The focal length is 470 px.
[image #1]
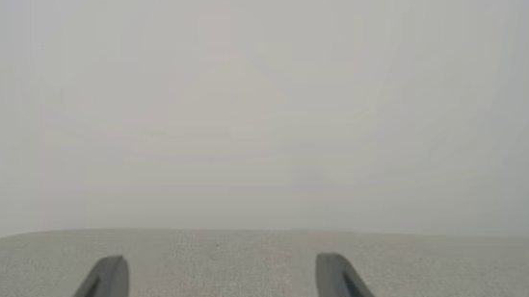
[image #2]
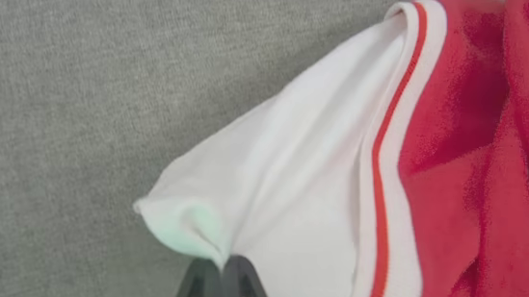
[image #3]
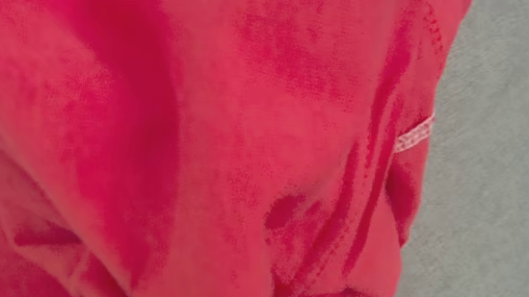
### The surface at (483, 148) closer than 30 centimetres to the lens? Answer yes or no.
yes

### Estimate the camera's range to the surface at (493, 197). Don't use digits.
twenty-five centimetres

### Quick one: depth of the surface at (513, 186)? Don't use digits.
twenty-six centimetres

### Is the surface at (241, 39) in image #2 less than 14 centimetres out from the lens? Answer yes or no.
no

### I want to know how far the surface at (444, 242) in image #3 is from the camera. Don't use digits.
twenty-two centimetres

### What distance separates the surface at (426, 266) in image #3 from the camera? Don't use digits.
twenty-two centimetres

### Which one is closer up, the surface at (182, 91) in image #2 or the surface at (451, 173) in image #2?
the surface at (451, 173) in image #2

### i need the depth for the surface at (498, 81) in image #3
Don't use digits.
twenty-six centimetres

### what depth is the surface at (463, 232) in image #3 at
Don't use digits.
twenty-three centimetres

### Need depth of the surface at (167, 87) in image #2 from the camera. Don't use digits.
twenty-one centimetres

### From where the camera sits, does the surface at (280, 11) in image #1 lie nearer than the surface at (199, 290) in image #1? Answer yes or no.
no

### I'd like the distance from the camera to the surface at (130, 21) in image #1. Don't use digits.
fifty-two centimetres

